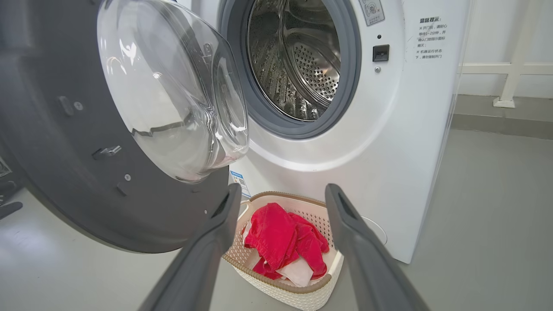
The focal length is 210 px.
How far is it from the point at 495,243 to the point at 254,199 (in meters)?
0.60

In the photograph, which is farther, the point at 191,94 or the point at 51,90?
the point at 191,94

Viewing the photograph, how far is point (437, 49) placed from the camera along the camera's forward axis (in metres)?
0.25

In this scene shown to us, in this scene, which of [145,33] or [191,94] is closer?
[145,33]

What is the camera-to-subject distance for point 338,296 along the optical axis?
451mm

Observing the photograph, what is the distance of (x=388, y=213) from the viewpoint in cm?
42.3

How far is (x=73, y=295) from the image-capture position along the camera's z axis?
0.59 meters

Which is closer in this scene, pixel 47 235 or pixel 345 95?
pixel 345 95

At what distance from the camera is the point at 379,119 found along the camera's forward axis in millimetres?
349

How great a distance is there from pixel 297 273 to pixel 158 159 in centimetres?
38.5

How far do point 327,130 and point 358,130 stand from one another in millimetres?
68

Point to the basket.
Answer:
[281,281]

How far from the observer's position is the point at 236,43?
492mm

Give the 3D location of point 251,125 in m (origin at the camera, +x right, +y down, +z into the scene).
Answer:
(-0.062, -0.080, 0.573)

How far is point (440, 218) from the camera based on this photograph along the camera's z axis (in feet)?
1.84

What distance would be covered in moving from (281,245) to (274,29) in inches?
24.34

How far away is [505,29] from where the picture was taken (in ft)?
2.40

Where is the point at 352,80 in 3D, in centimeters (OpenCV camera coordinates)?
(12.7, -12.2, 34.5)
